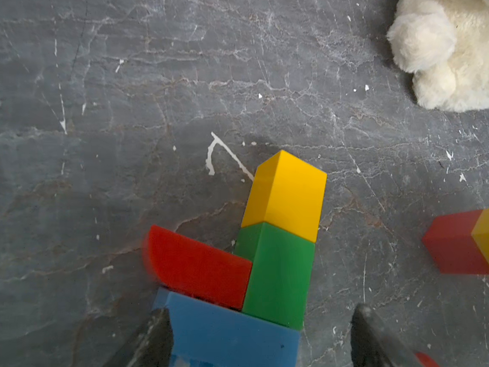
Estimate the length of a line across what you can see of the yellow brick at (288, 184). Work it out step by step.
Real size ≈ 3.7 cm
Opposite edges: (279, 227), (295, 156)
Apparent size = √((295 − 279)² + (227 − 156)²) = 73 px
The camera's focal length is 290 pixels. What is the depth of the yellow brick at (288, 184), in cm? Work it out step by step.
Depth = focal length × real size / apparent size = 290 × 3.7 / 73 = 14.7 cm
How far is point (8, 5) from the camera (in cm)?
14.5
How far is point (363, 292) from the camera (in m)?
0.193
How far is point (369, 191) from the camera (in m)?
0.221
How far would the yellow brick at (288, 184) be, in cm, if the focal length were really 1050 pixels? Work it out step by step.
Depth = focal length × real size / apparent size = 1050 × 3.7 / 73 = 53.2 cm
